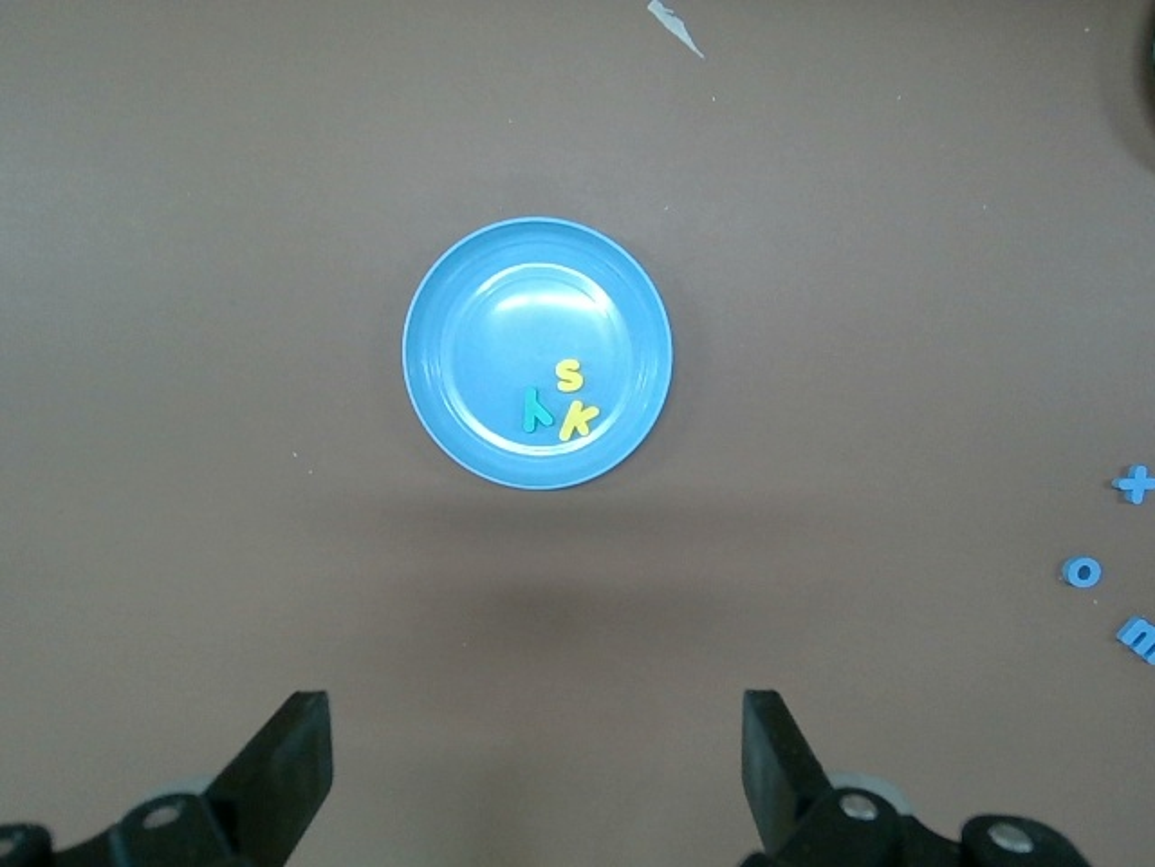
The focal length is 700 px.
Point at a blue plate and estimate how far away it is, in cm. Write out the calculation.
Position in the image: (538, 347)
Edge pixels: (537, 217), (537, 488)
Size in the image = 488 − 217 = 271 px
Physical size ≈ 19.8 cm
Distance = focal length × physical size ÷ size in the image = 700 × 19.8 ÷ 271 = 51.1 cm
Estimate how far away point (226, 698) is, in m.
0.575
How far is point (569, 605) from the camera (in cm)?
55.9
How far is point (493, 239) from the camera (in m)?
0.509
